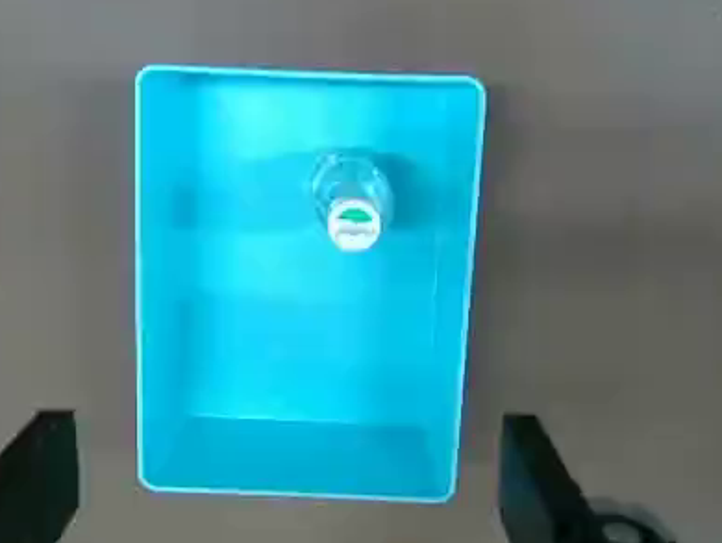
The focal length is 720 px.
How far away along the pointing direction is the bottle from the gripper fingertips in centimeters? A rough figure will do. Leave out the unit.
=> 28
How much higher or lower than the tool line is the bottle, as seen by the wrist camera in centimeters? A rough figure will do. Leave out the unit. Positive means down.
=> -1
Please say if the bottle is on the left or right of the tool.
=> right
